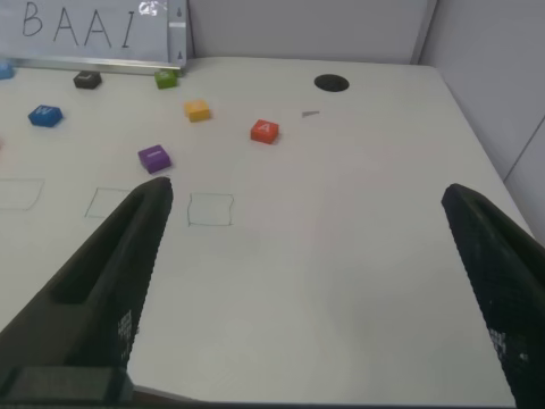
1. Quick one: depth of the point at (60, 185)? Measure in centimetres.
around 43.7 cm
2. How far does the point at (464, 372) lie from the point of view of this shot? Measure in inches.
around 11.7 in
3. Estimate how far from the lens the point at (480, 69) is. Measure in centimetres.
around 54.1 cm
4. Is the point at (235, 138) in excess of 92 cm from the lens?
no
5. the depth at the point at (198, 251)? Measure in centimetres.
around 37.7 cm
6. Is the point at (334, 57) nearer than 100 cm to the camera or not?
yes
